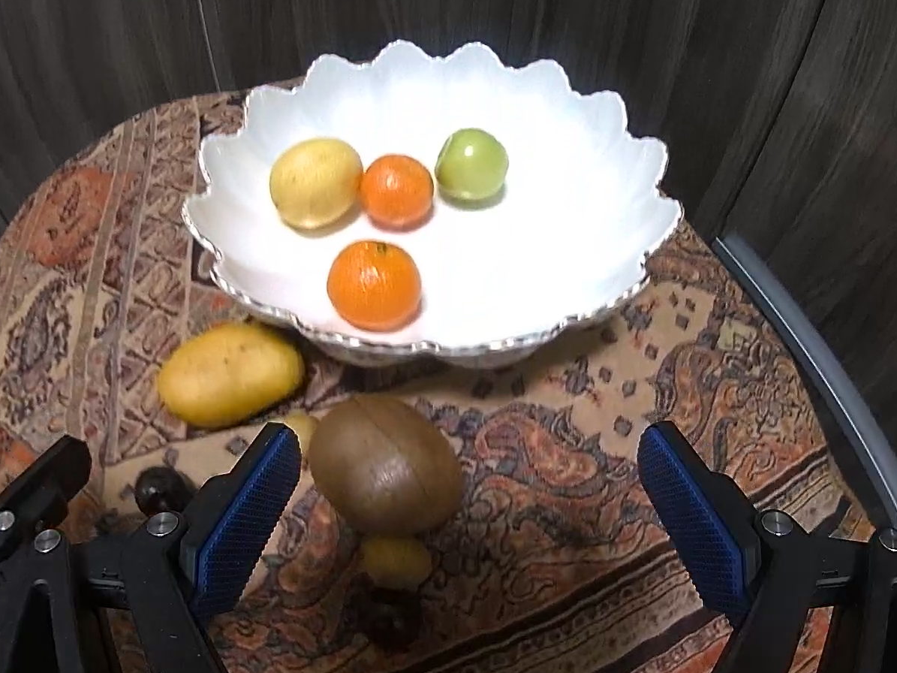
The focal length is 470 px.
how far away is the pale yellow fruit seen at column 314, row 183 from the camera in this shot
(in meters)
About 0.25 m.
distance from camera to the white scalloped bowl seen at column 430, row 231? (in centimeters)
About 29 cm.
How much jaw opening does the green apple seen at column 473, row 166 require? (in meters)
About 0.04 m.
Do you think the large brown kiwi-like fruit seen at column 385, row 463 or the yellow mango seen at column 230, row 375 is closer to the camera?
The large brown kiwi-like fruit.
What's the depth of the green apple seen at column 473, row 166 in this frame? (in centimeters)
About 28 cm.
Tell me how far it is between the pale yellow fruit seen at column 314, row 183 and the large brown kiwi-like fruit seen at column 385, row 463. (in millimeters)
About 166 mm.
